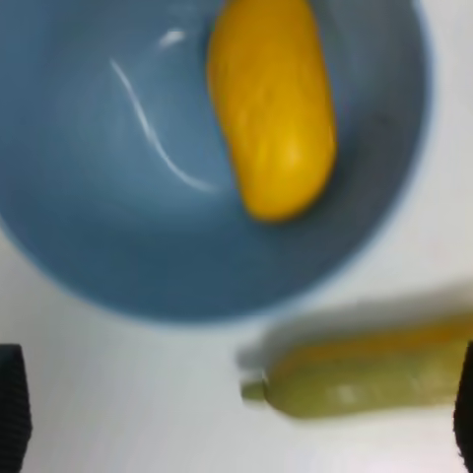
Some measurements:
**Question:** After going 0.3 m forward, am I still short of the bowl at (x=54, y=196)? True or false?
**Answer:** false

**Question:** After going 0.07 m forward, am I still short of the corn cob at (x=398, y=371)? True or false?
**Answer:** true

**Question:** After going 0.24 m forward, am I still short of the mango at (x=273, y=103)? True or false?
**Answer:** false

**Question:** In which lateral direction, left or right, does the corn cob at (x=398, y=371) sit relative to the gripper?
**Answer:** right

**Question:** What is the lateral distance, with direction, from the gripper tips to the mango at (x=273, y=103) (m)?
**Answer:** right 0.022 m

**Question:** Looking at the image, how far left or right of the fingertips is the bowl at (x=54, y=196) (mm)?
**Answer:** left 86 mm

